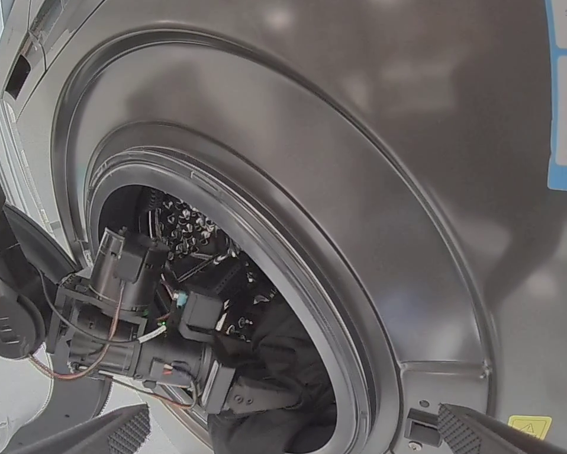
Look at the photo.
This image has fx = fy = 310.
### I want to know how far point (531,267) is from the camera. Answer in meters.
Close to 0.081 meters.

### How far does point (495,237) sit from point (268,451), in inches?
It's about 11.4 inches.

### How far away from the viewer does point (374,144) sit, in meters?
Estimated at 0.098 meters.

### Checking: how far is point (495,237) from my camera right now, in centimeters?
8.5 centimeters, roughly.

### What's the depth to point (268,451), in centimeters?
Roughly 25.7 centimeters.

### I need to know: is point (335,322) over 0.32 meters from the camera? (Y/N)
N

